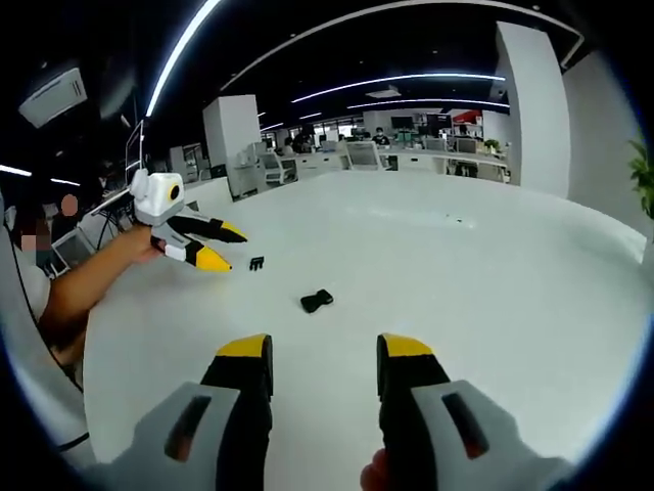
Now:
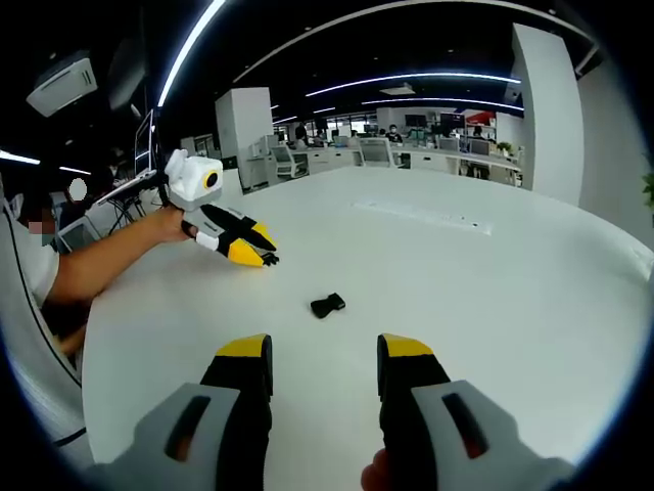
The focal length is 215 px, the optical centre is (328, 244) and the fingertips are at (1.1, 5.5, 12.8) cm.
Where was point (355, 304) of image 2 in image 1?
[344, 299]
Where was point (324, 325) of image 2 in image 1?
[315, 320]
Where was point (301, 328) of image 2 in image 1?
[295, 324]
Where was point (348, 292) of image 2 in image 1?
[337, 288]
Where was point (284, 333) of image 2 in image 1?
[277, 329]
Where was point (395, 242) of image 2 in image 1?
[382, 241]
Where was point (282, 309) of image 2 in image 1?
[273, 307]
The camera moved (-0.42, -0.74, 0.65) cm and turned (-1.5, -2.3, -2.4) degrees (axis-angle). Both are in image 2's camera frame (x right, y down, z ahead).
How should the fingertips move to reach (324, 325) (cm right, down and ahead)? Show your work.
In image 1: (315, 320)
Lens distortion: too large to triangulate
Depth by eye ≈ 18.8 cm
Right of the camera ≈ -0.4 cm
Down from the camera ≈ 7.5 cm
Offset = (right, down, depth) − fingertips = (-0.4, 7.5, 18.8) − (1.1, 5.5, 12.8) = (-1.5, 2.0, 6.0) cm
Would the fingertips close on that exact spot? no
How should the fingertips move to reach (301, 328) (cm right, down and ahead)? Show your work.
In image 1: (295, 324)
Lens distortion: too large to triangulate
Depth by eye ≈ 18.6 cm
Right of the camera ≈ -2.4 cm
Down from the camera ≈ 7.8 cm
Offset = (right, down, depth) − fingertips = (-2.4, 7.8, 18.6) − (1.1, 5.5, 12.8) = (-3.5, 2.3, 5.8) cm
Would the fingertips close on that exact spot? no
